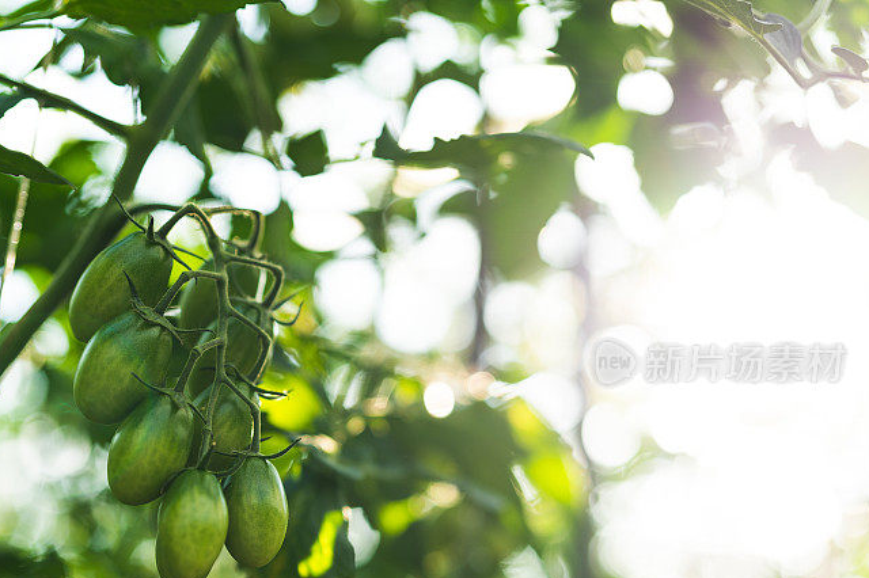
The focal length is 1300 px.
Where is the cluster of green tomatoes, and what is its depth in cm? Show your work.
Position in the image: (183, 392)
Endpoints: (151, 221), (205, 577)
Apparent size = sqrt((205 - 151)^2 + (577 - 221)^2) = 360 px
Actual size: about 12.0 cm
Distance = focal length * actual size / apparent size = 1300 * 12.0 / 360 = 43.3 cm
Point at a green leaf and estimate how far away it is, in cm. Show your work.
Position in the image: (473, 149)
Endpoints: (375, 155), (584, 147)
Apparent size = sqrt((584 - 375)^2 + (155 - 147)^2) = 209 px
Actual size: about 8.7 cm
Distance = focal length * actual size / apparent size = 1300 * 8.7 / 209 = 54.1 cm
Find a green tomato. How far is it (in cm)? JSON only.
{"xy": [190, 531], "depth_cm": 40.6}
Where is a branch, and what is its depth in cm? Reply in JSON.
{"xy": [118, 189], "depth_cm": 47.4}
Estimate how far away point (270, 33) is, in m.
0.76
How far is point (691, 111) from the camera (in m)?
0.60
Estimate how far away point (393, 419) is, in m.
0.64
